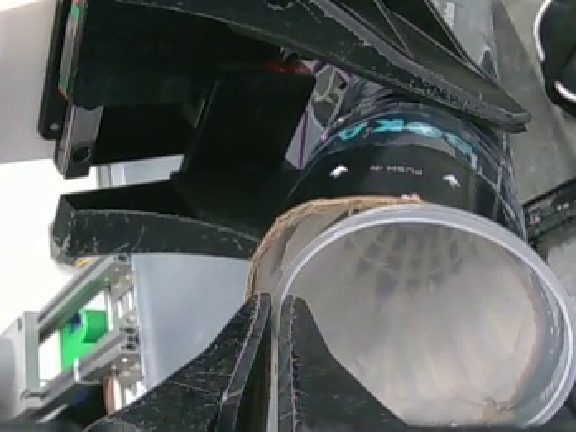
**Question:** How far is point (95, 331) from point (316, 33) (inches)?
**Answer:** 30.4 inches

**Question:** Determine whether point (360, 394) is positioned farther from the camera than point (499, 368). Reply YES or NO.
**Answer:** NO

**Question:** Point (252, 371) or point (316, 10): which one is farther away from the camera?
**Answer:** point (316, 10)

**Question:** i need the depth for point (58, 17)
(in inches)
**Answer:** 7.2 inches

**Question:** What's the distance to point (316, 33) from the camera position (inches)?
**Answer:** 7.0 inches

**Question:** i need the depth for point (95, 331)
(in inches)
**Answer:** 34.4 inches

